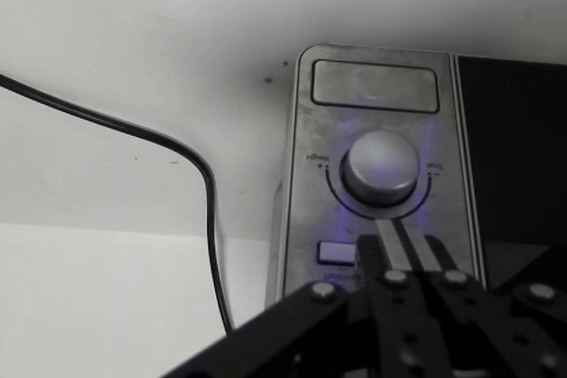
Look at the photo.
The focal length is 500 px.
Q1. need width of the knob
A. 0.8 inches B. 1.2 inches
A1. B

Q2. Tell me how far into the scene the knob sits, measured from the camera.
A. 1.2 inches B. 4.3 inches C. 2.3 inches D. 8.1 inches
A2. D

